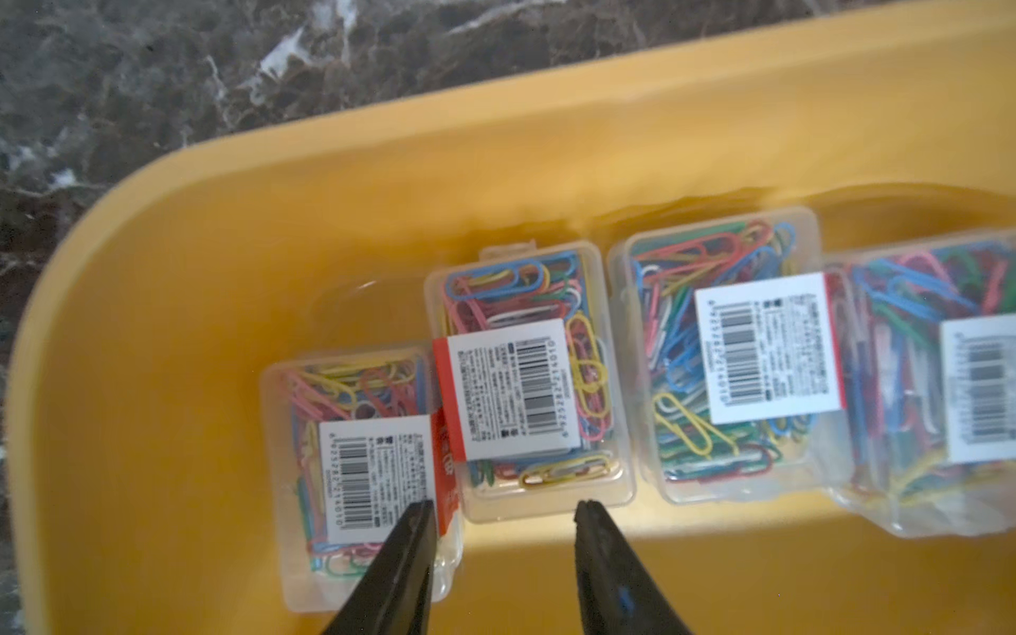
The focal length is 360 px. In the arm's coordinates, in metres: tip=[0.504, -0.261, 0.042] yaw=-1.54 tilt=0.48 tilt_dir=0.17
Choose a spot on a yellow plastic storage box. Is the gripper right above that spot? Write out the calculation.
Yellow plastic storage box: at (165, 275)
Where the gripper would land: (505, 504)
Gap right in the picture ≈ -0.070 m
Gap up in the picture ≈ 0.059 m
Picture right, in the arm's axes = (cos(yaw), sin(yaw)) = (cos(-1.54), sin(-1.54)) = (0.031, -1.000)
Picture up, in the arm's axes = (-sin(yaw), cos(yaw)) = (1.000, 0.031)
Move = gap right × picture right + gap up × picture up = -0.070 × (0.031, -1.000) + 0.059 × (1.000, 0.031) = (0.057, 0.072) m
Target = tip + move = (0.504, -0.261) + (0.057, 0.072) = (0.561, -0.189) m
Length of the move = √(0.057² + 0.072²) = 0.092 m
Lined up (within 0.02 m)? 0.092 ≥ 0.02, so no
